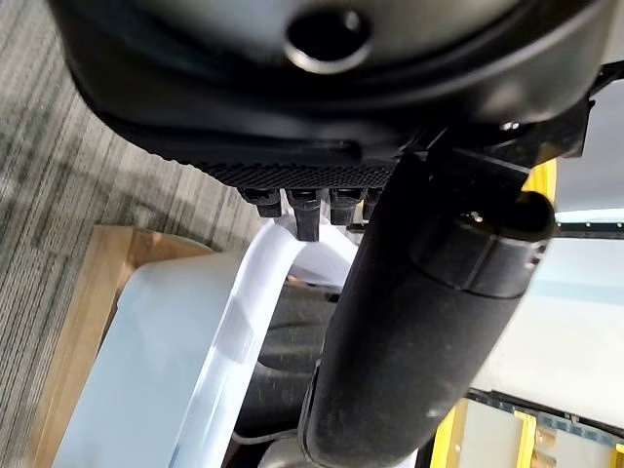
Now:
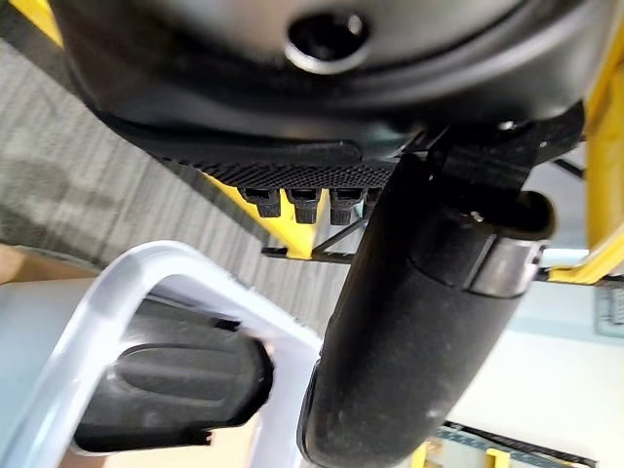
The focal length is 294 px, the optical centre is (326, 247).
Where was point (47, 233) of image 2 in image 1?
[167, 219]
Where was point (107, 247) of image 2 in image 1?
[216, 229]
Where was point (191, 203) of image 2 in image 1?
hidden
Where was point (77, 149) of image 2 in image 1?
hidden
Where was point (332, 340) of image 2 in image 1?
on the gripper
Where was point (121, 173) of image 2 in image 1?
hidden
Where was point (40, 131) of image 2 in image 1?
hidden
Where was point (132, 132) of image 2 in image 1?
on the gripper
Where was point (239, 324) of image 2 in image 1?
hidden
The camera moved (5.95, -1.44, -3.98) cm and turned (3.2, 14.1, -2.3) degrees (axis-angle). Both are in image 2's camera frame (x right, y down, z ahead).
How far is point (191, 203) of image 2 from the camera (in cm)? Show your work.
In image 1: hidden, so can't triangulate
Depth: about 77.6 cm
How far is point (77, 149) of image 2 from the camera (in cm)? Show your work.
In image 1: hidden, so can't triangulate
Depth: about 54.3 cm
